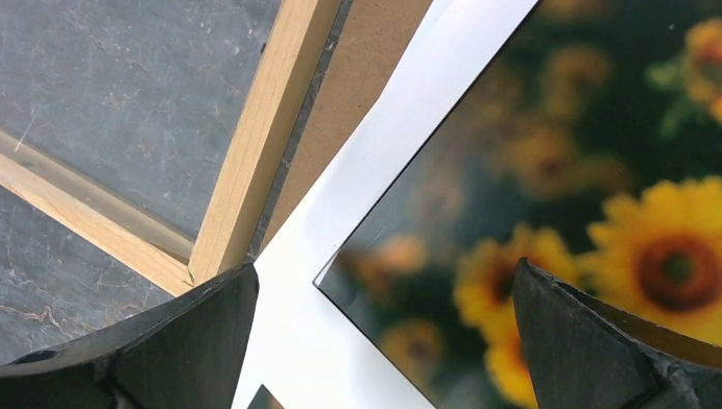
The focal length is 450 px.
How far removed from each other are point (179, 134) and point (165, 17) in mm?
56

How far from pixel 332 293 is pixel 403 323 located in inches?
1.24

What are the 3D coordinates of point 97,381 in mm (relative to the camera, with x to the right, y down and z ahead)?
(-40, 27, 69)

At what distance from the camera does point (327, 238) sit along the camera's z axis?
0.598 feet

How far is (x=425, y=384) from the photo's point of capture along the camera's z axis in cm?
16.6

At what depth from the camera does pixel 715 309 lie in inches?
5.16

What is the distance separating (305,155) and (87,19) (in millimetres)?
148

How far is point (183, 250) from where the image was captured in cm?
20.5

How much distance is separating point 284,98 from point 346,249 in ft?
0.21

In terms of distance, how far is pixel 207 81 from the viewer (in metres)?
0.21

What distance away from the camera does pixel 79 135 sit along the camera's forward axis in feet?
0.79

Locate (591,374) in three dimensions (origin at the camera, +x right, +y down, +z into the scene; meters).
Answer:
(0.047, 0.034, 0.087)

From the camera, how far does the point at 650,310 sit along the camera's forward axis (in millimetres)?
138

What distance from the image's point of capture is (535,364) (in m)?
0.12

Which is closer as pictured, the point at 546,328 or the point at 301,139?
the point at 546,328

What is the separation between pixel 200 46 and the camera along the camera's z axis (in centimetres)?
21.1

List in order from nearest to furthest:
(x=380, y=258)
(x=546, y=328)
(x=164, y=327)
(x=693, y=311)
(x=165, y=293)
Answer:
(x=164, y=327), (x=546, y=328), (x=693, y=311), (x=380, y=258), (x=165, y=293)

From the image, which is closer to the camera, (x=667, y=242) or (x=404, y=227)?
(x=667, y=242)

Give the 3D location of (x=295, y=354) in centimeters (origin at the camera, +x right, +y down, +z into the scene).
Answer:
(-2.7, 6.2, 18.7)

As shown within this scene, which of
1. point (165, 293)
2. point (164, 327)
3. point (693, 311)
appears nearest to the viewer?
point (164, 327)

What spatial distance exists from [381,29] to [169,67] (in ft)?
0.35

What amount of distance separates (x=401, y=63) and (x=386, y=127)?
0.081 ft

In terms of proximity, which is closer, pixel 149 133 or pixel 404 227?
pixel 404 227
